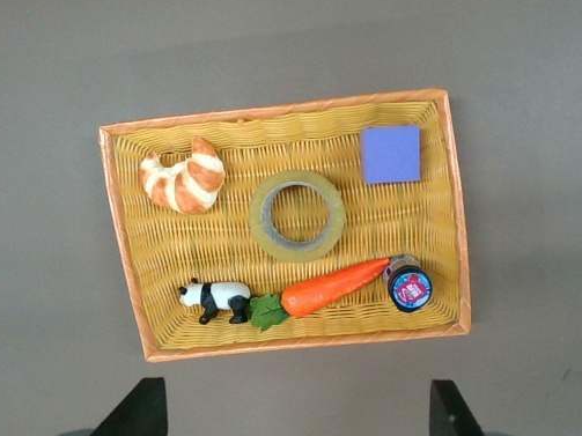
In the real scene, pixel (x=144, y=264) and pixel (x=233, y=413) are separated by 242 millimeters, point to point.
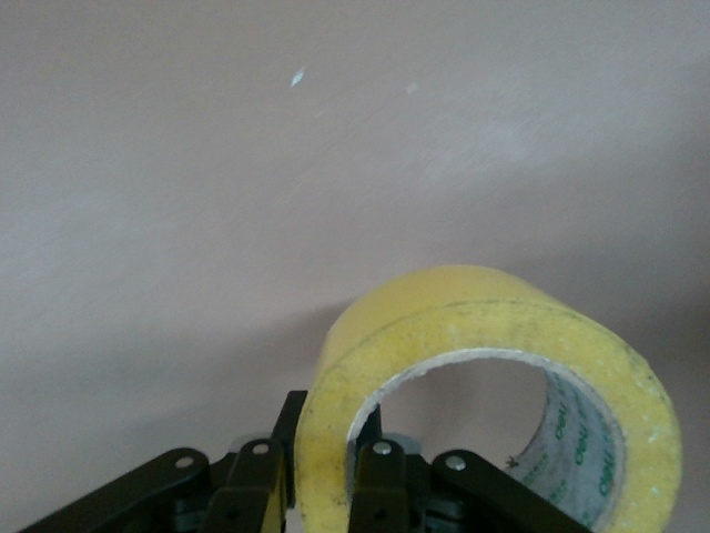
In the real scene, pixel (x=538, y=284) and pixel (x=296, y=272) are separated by 145 millimeters, point to point.
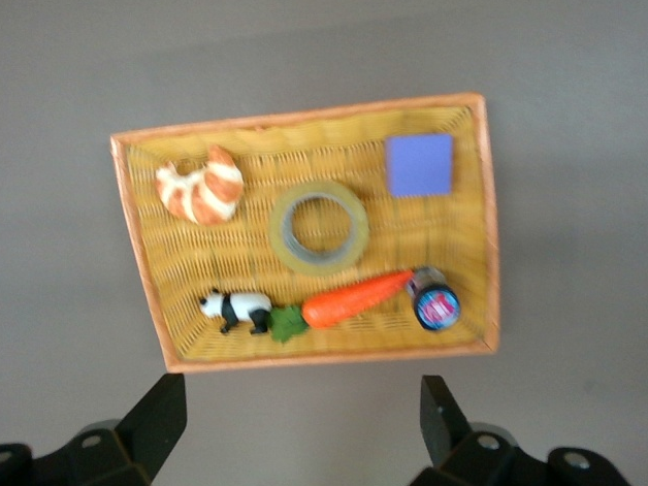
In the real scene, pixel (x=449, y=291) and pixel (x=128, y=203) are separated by 362 millimeters, point to point.
